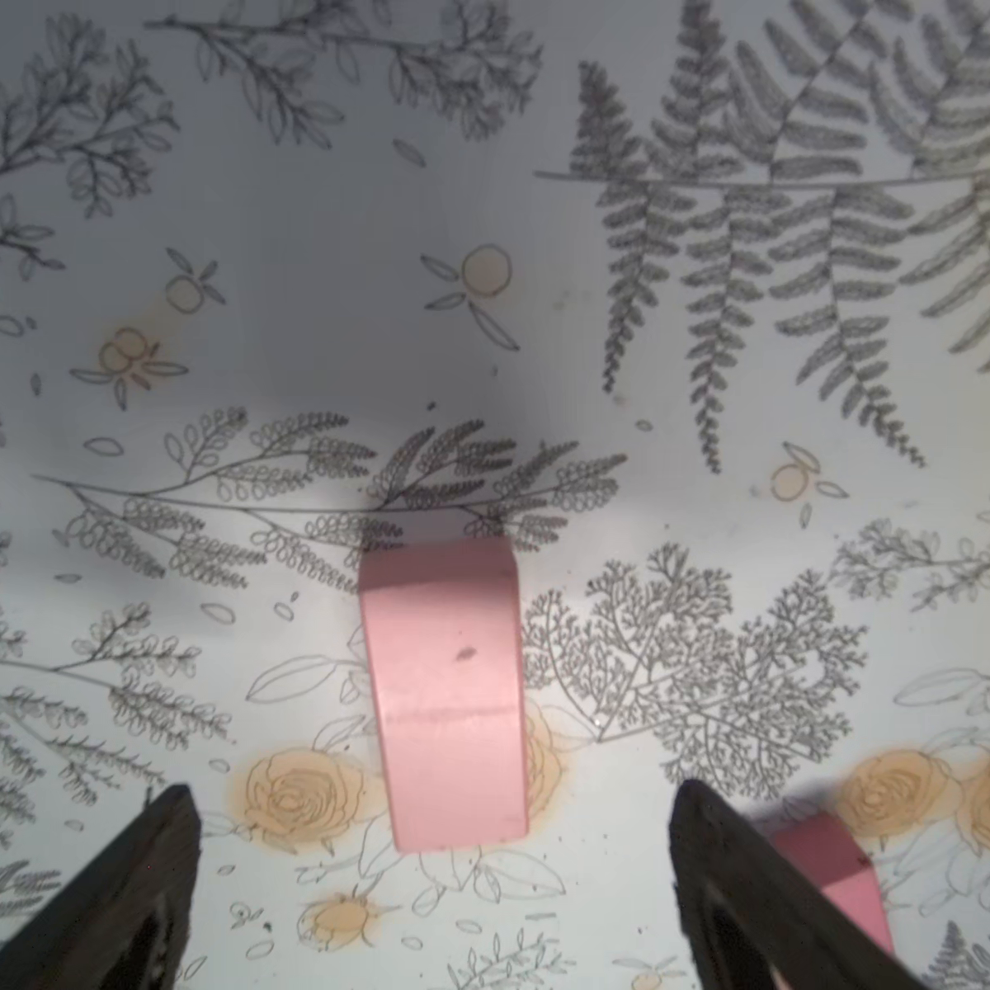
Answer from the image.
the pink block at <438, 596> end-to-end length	6.2 cm.
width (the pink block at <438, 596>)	2.8 cm.
